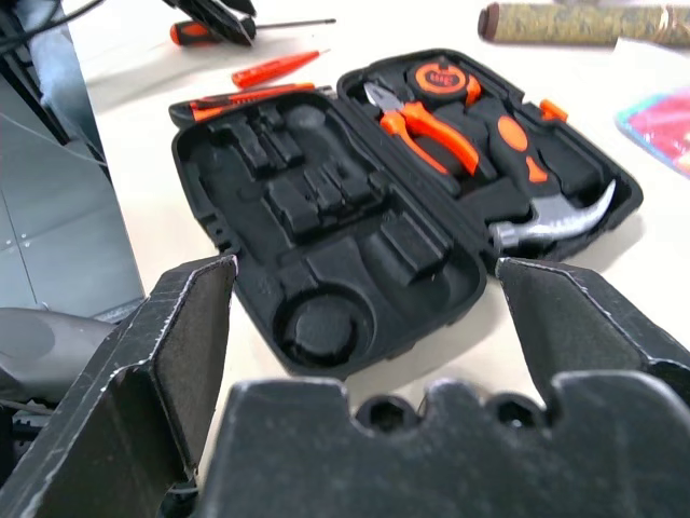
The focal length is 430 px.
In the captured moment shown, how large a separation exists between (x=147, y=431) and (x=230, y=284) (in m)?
0.043

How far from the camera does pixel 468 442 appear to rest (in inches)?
1.78

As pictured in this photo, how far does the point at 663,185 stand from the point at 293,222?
27.7 centimetres

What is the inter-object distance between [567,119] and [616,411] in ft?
1.289

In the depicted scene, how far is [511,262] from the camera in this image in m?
0.099

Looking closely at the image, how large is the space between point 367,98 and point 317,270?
18.8 centimetres

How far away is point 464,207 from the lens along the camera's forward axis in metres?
0.294

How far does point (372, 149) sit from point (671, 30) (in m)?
0.378

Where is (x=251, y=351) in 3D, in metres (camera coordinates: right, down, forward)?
(-0.052, 0.056, 0.256)

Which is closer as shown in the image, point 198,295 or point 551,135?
point 198,295

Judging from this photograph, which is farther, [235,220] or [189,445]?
[235,220]

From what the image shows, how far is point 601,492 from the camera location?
1.59 inches

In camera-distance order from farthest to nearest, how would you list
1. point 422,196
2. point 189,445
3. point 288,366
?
point 422,196, point 288,366, point 189,445

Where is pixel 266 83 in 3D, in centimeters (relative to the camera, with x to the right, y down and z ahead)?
(-7.2, -17.4, 42.7)

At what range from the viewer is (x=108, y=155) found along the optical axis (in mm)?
365

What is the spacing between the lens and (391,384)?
0.241 m

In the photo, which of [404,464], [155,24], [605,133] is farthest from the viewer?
[155,24]

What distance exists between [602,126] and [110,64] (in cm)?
49.1

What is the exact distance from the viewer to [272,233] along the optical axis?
0.304m

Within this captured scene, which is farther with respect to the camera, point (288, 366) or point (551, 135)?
point (551, 135)

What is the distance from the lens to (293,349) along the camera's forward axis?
24.7 cm

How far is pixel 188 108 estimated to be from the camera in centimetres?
37.4

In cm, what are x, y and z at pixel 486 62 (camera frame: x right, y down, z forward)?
(15.3, -20.4, 44.3)
